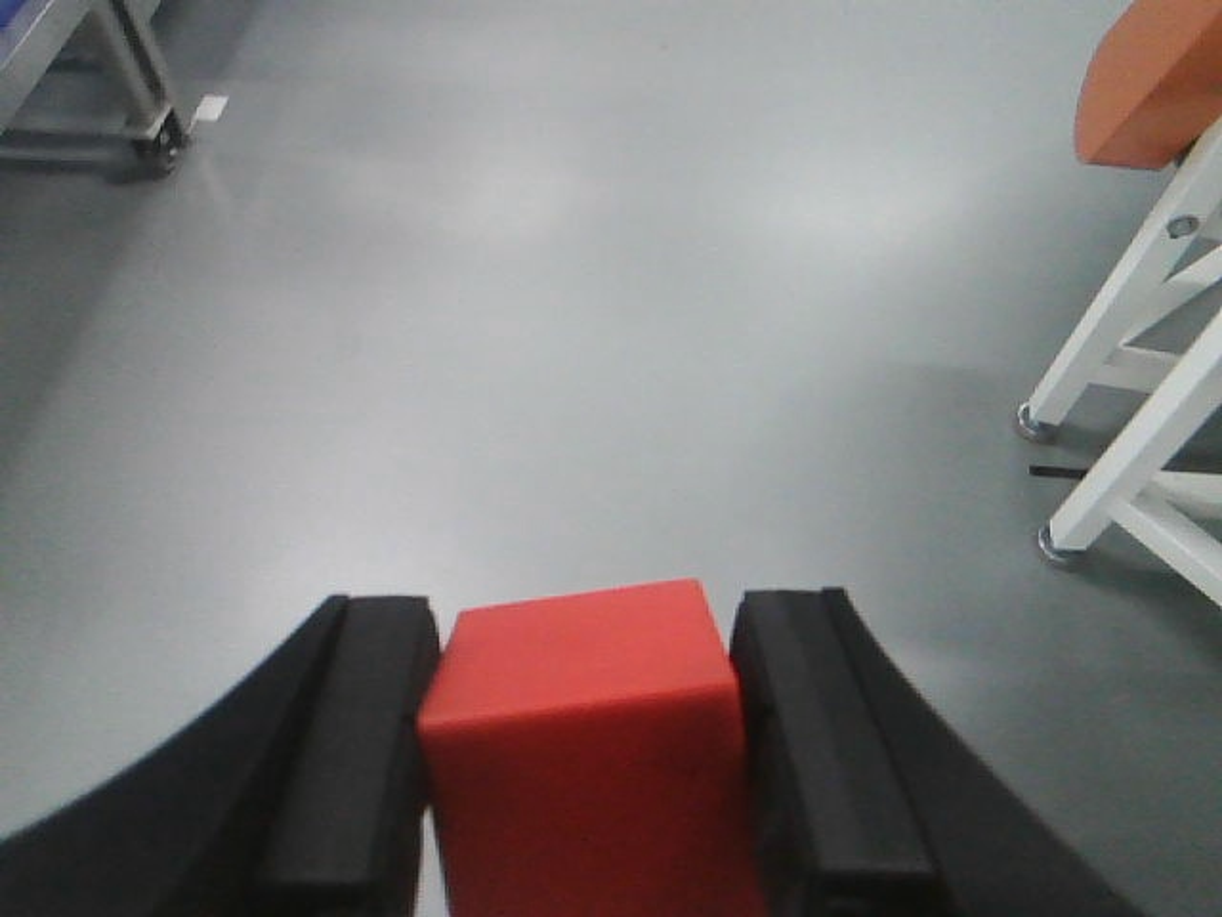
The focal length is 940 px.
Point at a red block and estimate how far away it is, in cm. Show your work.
Position in the image: (583, 721)
Opposite edges: (432, 783), (742, 745)
Size in pixels = √((742 - 432)² + (783 - 745)²) = 312 px
Real size ≈ 3.5 cm
Distance from the camera = focal length × real size / size in pixels = 940 × 3.5 / 312 = 10.5 cm
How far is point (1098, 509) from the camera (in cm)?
113.9
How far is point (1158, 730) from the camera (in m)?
1.11
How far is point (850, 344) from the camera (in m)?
1.44
